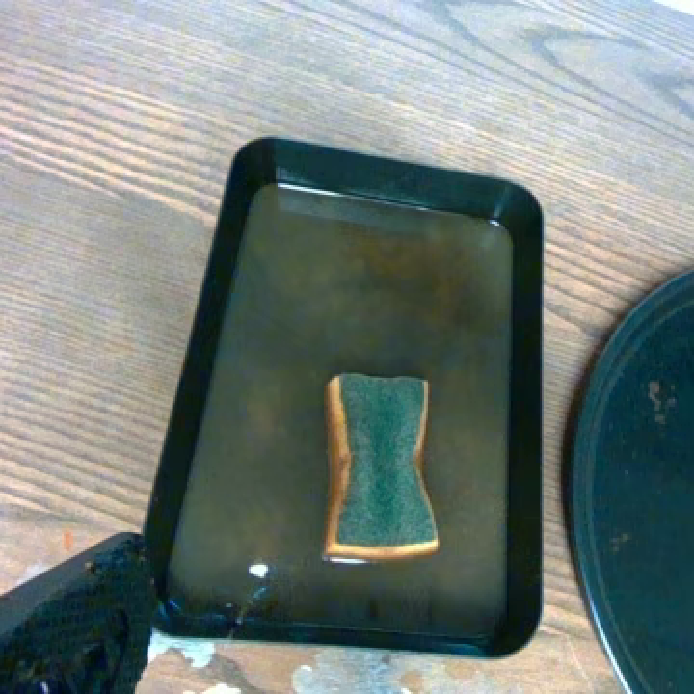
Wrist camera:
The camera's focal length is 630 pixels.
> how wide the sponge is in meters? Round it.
0.05 m
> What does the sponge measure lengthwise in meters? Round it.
0.09 m
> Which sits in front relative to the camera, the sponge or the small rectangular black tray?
The sponge
